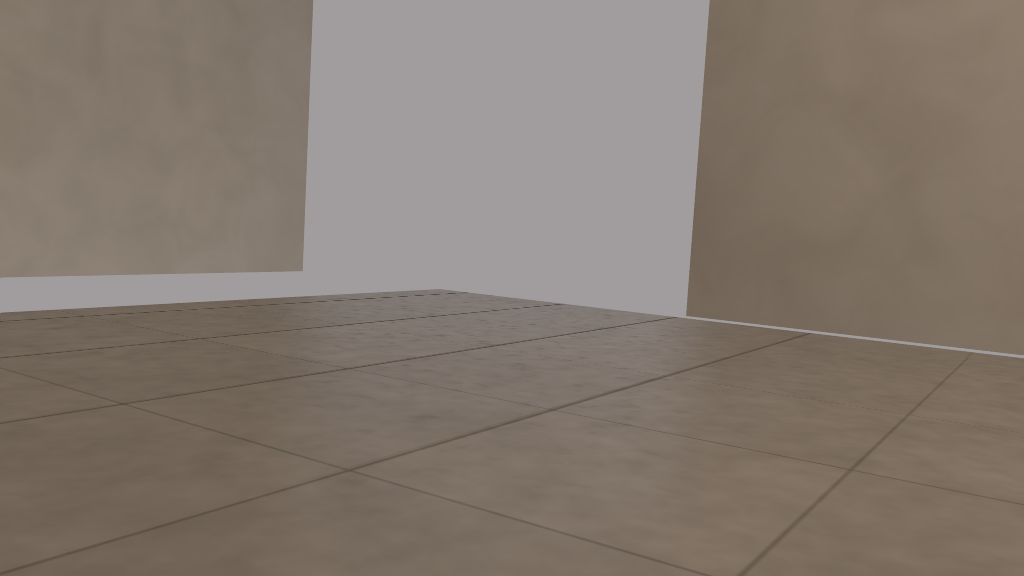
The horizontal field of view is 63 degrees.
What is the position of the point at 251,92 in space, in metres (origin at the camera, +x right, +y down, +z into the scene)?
(-1.526, -1.145, 4.917)

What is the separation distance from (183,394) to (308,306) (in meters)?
1.72

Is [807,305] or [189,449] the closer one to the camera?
[189,449]

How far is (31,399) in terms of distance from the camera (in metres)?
1.60

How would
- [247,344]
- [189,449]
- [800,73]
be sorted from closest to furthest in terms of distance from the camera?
[189,449] < [247,344] < [800,73]

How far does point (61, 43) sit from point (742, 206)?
3282 mm

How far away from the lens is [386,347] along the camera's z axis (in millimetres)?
2481

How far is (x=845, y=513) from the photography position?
1211 millimetres

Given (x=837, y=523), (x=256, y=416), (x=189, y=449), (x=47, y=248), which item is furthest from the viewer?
(x=47, y=248)

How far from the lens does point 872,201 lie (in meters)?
3.46

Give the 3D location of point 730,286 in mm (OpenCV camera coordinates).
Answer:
(992, -7, 3810)

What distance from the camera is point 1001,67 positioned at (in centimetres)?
319.3

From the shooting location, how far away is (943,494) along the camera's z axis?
1.33 metres

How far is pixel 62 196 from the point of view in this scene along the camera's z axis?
13.322ft

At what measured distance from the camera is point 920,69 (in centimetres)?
334.8

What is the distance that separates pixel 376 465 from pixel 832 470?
770mm

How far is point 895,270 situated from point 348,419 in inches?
103.95

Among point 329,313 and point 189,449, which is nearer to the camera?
point 189,449

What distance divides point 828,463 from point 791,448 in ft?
0.32

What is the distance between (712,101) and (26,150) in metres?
3.18

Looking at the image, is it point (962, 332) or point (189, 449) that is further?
point (962, 332)

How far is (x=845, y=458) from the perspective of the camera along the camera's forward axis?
151.8cm

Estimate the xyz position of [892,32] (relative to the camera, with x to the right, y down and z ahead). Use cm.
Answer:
(154.1, -103.5, 340.0)
